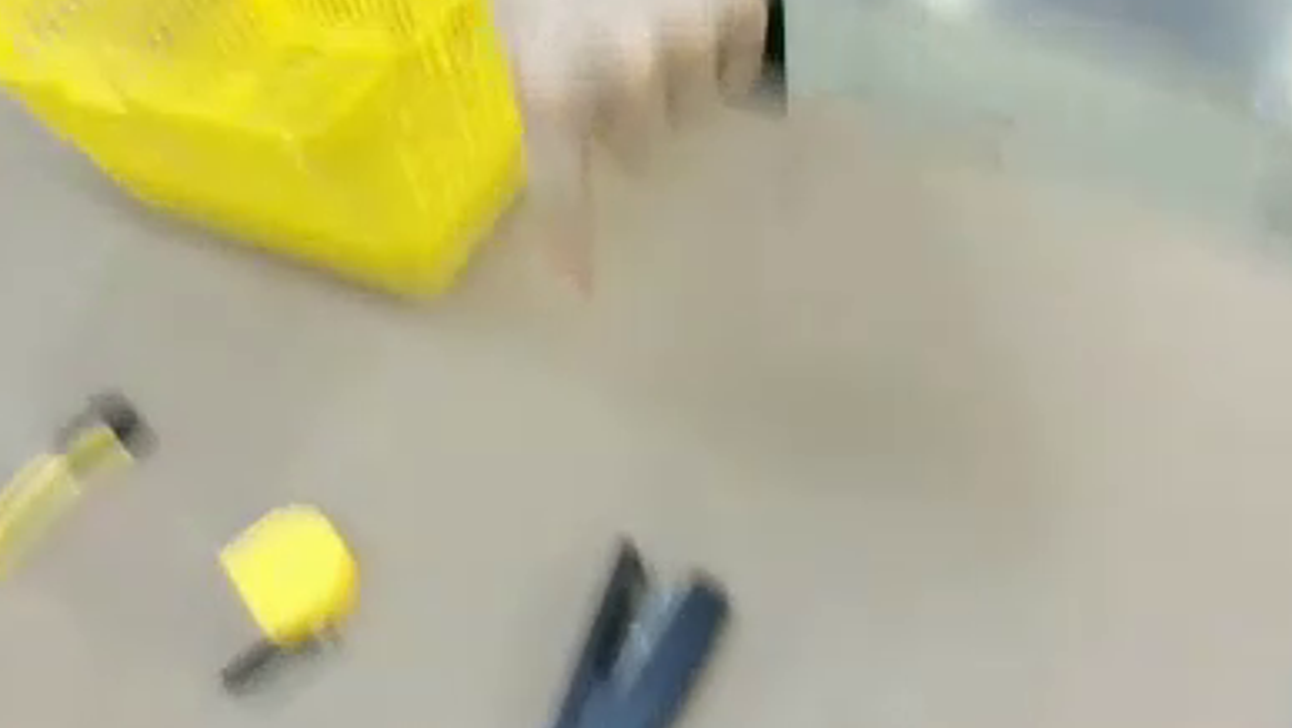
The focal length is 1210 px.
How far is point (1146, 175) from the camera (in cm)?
163.9
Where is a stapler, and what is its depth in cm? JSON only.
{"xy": [629, 672], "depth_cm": 51.3}
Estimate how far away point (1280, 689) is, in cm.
44.5
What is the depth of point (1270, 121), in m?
1.621
